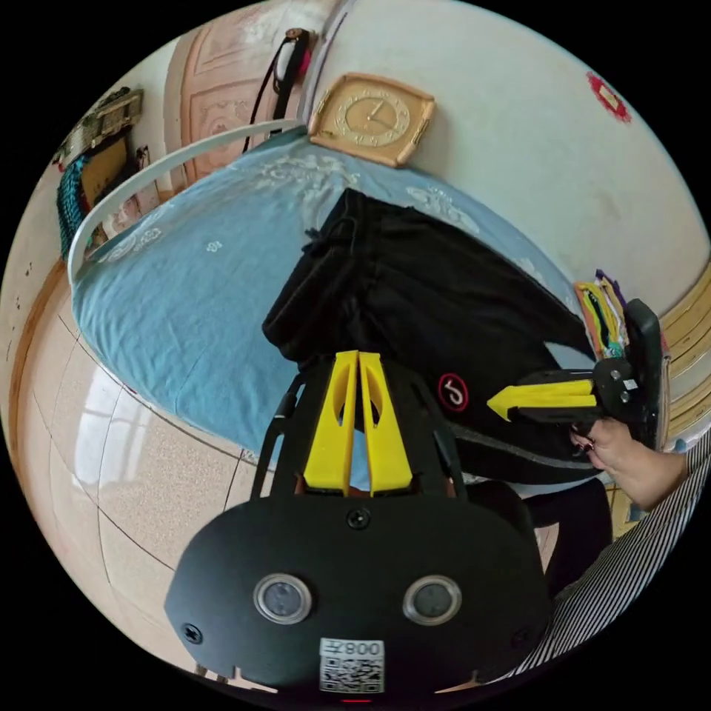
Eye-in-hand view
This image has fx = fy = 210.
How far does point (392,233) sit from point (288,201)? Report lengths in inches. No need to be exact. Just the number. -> 10
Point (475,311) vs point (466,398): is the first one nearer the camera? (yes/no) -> No
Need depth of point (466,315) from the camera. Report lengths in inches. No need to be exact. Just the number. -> 14
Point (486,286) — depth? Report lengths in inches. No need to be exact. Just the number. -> 15
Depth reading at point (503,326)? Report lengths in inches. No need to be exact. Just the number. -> 15
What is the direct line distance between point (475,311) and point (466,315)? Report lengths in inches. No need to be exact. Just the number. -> 1
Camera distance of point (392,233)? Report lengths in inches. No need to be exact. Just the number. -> 14
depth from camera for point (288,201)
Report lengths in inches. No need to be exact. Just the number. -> 15
